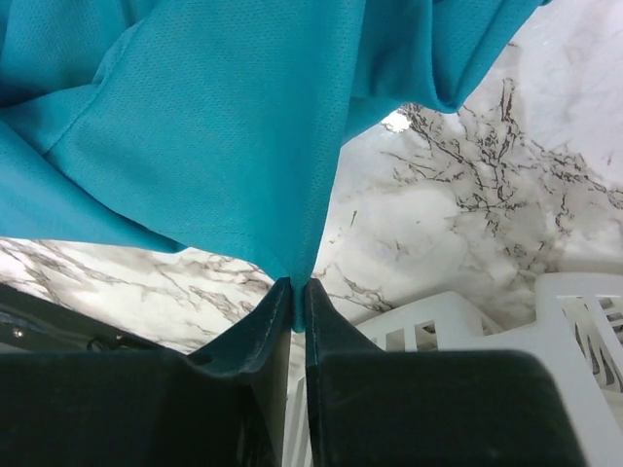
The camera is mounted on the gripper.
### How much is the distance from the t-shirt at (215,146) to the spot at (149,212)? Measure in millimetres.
Estimated: 53 mm.

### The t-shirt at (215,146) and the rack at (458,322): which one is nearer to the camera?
Looks like the t-shirt.

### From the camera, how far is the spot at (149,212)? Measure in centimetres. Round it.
It's 20 cm away.

